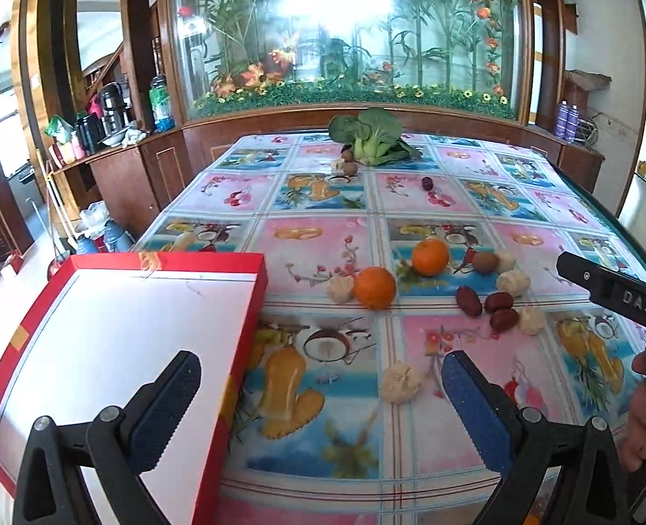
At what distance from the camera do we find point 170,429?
0.072 m

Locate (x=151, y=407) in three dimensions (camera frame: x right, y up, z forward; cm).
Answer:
(-5.1, -4.2, 6.5)

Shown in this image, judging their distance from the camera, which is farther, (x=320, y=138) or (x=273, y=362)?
(x=320, y=138)

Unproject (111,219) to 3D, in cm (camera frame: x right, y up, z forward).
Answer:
(-120.0, 25.5, 128.9)

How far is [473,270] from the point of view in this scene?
249 millimetres

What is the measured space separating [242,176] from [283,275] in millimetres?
258

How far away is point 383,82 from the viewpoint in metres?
1.101

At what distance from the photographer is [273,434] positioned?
143mm

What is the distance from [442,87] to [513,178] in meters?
0.966

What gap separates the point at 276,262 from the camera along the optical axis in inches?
10.66

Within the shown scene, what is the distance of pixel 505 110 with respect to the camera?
3.513 ft

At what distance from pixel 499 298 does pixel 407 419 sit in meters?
0.126

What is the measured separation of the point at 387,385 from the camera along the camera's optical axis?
155 mm

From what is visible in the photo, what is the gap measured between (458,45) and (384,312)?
1442 millimetres

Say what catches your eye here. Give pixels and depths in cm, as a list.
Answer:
- lone dark date [427, 184]: 37.1 cm
- green leafy vegetable [370, 139]: 42.9 cm
- brown round fruit [485, 262]: 23.5 cm

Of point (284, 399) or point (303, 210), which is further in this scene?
point (303, 210)

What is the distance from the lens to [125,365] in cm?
16.4

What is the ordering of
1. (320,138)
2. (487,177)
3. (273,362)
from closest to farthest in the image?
1. (273,362)
2. (487,177)
3. (320,138)
